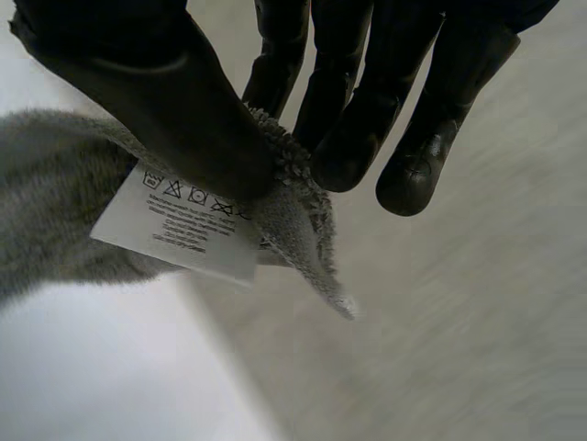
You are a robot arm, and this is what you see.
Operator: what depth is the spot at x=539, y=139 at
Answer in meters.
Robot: Approx. 0.511 m.
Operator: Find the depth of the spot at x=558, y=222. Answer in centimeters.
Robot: Approx. 49.6 cm.
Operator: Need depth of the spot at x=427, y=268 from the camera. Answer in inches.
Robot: Approx. 21.5 in.
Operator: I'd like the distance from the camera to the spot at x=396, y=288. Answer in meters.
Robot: Approx. 0.559 m.
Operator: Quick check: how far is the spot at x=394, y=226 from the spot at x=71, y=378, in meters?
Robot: Approx. 0.468 m.
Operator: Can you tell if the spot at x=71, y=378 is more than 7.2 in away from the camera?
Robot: Yes.
